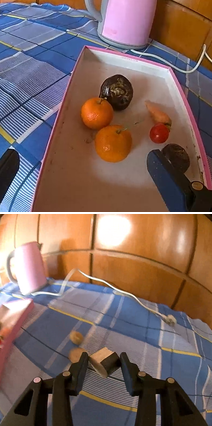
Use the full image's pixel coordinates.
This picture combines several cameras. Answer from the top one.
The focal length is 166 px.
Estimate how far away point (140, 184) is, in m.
0.159
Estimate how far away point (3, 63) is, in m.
0.293
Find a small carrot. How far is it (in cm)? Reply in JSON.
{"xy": [158, 113], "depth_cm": 22.0}
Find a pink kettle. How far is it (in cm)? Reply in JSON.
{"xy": [127, 4], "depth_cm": 32.6}
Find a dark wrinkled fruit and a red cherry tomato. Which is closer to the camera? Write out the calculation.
Dark wrinkled fruit: at (118, 92), depth ≈ 21.4 cm
Red cherry tomato: at (159, 133), depth ≈ 18.9 cm
Depths: 18.9 < 21.4
Closer to the camera: red cherry tomato
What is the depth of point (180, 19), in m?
0.421
